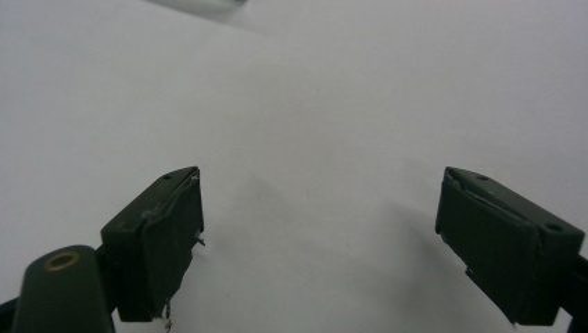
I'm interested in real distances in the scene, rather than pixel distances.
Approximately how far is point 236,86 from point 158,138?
4.4 cm

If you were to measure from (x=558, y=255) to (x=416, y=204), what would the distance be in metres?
0.060

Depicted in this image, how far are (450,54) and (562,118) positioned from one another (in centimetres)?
6.0

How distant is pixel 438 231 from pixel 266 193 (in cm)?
6.7

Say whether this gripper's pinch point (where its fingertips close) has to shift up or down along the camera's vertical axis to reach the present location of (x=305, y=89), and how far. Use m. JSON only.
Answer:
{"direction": "up", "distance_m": 0.044}

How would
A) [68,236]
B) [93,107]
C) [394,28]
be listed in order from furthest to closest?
[394,28]
[93,107]
[68,236]

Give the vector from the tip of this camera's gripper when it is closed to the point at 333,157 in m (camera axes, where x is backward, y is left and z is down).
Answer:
(-0.018, -0.008, -0.010)

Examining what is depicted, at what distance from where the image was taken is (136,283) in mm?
64

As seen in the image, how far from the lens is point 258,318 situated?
102mm

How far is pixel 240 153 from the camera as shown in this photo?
0.131 metres

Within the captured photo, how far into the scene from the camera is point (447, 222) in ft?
0.290

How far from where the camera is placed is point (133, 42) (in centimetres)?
16.2

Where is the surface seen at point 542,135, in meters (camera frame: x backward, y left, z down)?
(-0.136, -0.114, -0.014)

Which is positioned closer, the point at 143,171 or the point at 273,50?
the point at 143,171

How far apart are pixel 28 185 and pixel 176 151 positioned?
0.060 meters

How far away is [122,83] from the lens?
14.8cm

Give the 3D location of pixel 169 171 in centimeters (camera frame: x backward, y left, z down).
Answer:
(-12.6, 5.2, 0.2)

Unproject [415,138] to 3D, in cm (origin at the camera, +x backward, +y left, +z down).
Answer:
(-13.5, -5.5, -1.3)

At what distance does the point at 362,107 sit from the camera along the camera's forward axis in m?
0.142

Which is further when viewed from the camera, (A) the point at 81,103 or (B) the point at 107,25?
(B) the point at 107,25

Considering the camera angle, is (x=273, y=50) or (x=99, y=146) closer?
(x=99, y=146)

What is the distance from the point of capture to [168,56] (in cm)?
15.7

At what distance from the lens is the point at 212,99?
0.143 m

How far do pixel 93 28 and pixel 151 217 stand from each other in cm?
15.6

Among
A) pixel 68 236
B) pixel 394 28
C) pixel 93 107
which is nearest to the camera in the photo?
pixel 68 236

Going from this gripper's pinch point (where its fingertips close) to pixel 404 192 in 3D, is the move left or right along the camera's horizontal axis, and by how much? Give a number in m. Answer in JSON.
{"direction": "right", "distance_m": 0.037}

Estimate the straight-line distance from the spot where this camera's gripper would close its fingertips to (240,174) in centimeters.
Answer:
3.4
